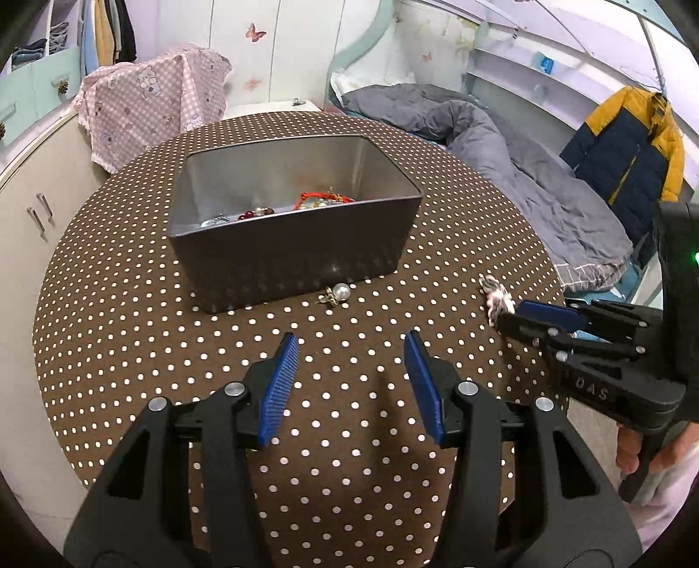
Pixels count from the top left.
As the crow flies, the surface at <351, 267> to the round table at <131, 350> is 0.16 meters.
Seen from the camera, the round table at <131, 350> lies at a depth of 0.12 meters.
The estimated depth of the surface at <201, 174> from the camera is 0.17 meters.
